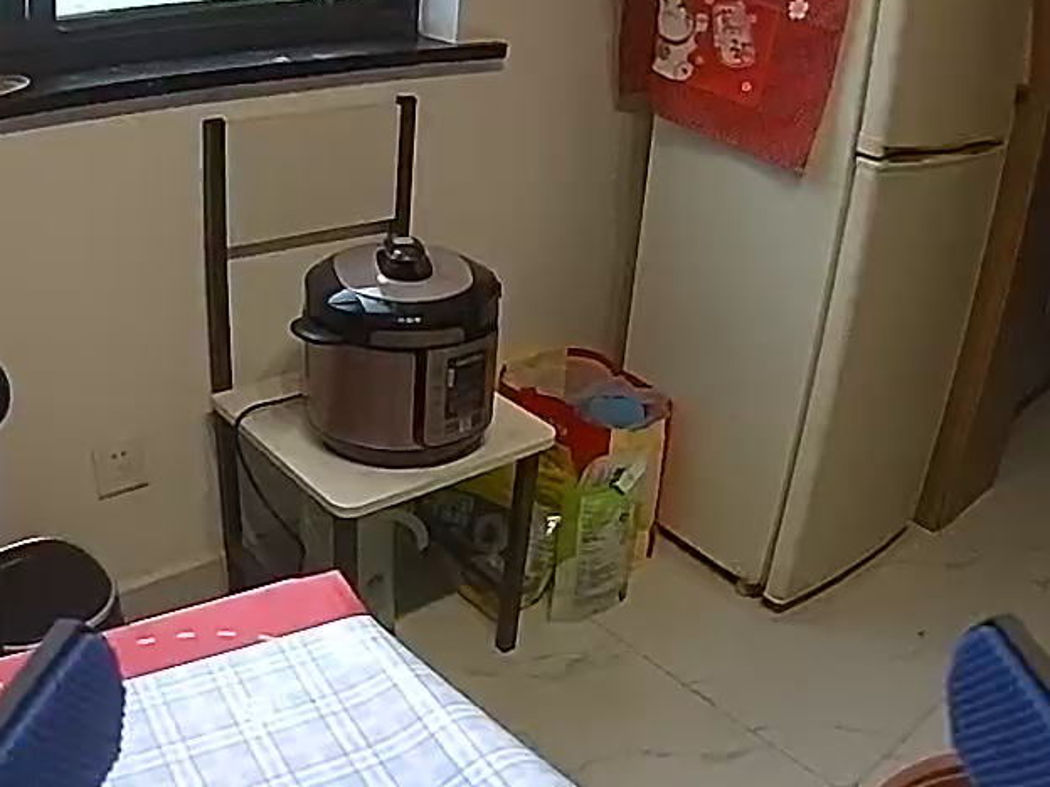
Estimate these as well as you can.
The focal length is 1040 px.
<question>Which is it in the photo: is the cream fridge seen at x=795, y=303 to the left or to the right of the pressure cooker?</question>
<answer>Right.</answer>
<question>Does the pressure cooker measure narrower than 140 mm? True or false?</question>
<answer>False.</answer>
